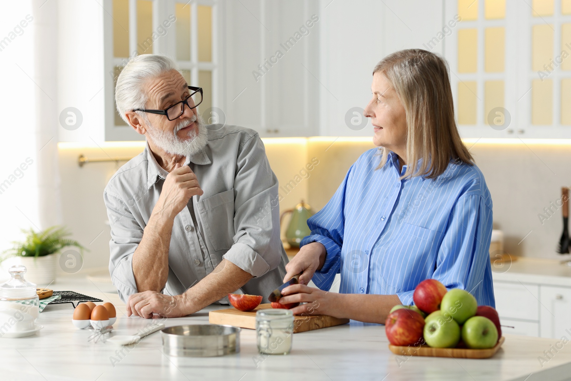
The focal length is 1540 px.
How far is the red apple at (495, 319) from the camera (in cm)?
313.4
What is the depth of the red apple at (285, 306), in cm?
336.1
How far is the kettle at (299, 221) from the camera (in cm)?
685.1
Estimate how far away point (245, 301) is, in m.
3.39
